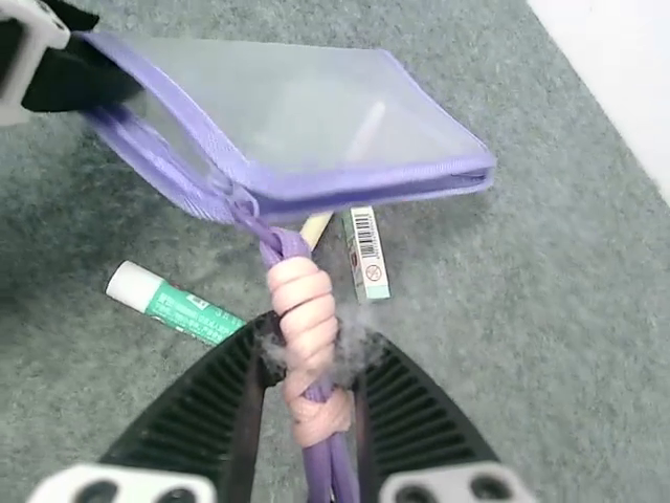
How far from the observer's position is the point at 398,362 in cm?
11.3

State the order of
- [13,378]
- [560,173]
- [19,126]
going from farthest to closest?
[560,173]
[19,126]
[13,378]

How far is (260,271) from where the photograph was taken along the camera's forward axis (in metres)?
0.28

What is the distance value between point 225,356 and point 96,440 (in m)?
0.16

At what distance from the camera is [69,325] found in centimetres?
23.7

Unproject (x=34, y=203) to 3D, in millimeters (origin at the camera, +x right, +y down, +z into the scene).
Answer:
(-163, -25, 248)

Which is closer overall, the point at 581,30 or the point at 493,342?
the point at 493,342

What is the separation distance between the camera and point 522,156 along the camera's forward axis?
0.40 m

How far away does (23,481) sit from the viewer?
0.21 meters

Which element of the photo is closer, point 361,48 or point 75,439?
point 75,439

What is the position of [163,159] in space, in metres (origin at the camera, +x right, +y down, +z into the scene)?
(-0.070, -0.036, 0.182)

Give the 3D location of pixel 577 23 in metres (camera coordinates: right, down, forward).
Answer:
(0.209, -0.206, 0.427)

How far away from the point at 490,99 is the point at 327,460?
1.209 ft

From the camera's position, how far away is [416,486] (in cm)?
7.5

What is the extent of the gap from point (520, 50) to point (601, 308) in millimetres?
248

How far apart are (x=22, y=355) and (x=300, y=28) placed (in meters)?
0.28

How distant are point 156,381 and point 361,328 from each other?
166mm

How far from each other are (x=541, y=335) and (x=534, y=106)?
211 millimetres

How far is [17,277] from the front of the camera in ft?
0.77

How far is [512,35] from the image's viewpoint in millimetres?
449

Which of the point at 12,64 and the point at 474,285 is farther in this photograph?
the point at 474,285

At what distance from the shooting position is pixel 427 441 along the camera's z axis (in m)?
0.09

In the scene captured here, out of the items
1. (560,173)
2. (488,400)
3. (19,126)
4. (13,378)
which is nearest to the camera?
(13,378)
